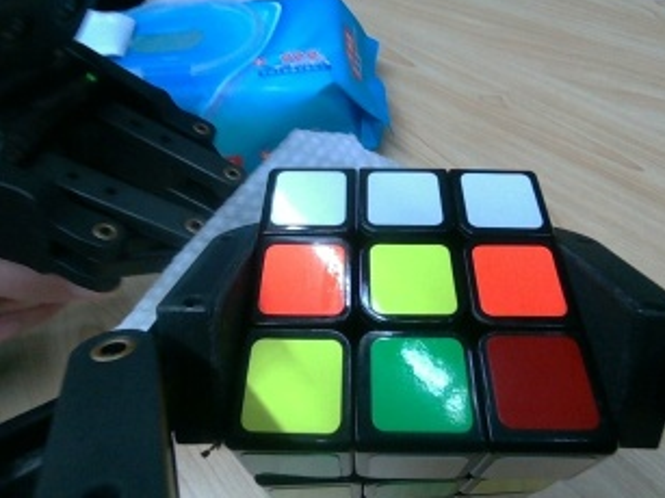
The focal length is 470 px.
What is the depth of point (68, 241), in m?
0.11
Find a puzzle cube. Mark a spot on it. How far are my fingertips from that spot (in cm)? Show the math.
Where the fingertips would meet: pixel (389, 265), depth ≈ 11.2 cm
Puzzle cube: pixel (414, 293), depth ≈ 7.2 cm
Forward = object depth − fingertip depth = 7.2 − 11.2 = -4.0 cm
Right of the fingertips ≈ 0.1 cm
Down from the fingertips ≈ 0.2 cm
Distance = √(forward² + right² + down²) = √((-4.0)² + 0.1² + 0.2²) = 4.0 cm
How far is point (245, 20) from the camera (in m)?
0.29
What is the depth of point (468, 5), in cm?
40.9
